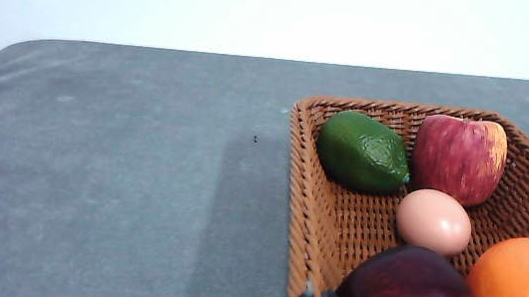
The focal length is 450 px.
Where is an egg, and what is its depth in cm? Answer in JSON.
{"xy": [433, 221], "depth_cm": 28.9}
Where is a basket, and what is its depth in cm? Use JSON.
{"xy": [308, 207], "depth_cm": 25.5}
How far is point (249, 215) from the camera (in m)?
0.35
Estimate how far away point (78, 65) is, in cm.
58.3
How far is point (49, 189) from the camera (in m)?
0.35
